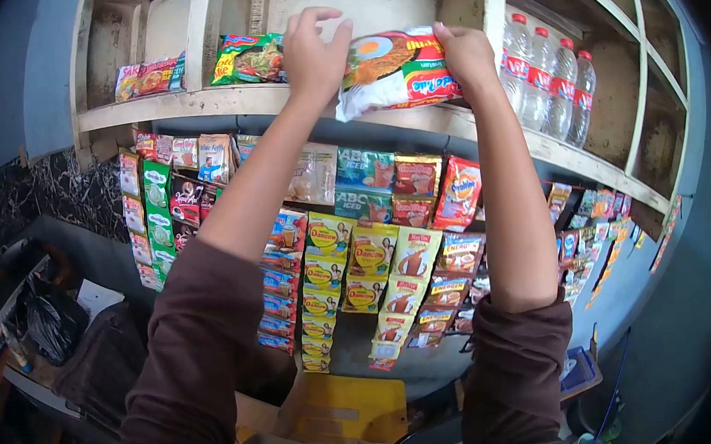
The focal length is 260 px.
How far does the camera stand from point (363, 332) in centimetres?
103.1

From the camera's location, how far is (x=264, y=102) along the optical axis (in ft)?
0.991

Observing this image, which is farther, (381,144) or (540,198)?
(381,144)

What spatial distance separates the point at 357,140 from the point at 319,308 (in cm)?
43.0

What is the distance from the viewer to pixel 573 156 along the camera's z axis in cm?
31.8

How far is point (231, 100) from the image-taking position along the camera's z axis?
0.978 feet

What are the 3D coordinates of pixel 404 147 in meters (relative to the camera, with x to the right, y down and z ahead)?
(0.122, -0.185, 0.629)

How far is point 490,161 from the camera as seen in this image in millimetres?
208

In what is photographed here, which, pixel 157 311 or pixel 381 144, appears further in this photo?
pixel 381 144

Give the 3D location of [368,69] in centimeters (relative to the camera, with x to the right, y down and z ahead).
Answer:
(1.6, -16.0, 24.1)

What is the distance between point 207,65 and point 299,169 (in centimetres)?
25.3

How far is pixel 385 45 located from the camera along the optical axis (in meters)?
0.237

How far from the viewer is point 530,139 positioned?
1.003 ft

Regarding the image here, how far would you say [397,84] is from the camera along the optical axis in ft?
0.773

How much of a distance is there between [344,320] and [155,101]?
0.970m

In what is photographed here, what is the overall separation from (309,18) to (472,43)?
0.170 m

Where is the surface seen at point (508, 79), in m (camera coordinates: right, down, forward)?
(0.285, -0.260, 0.369)

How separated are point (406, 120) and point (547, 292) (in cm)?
25.6

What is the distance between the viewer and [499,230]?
213 mm

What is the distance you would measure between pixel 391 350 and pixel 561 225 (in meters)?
0.614
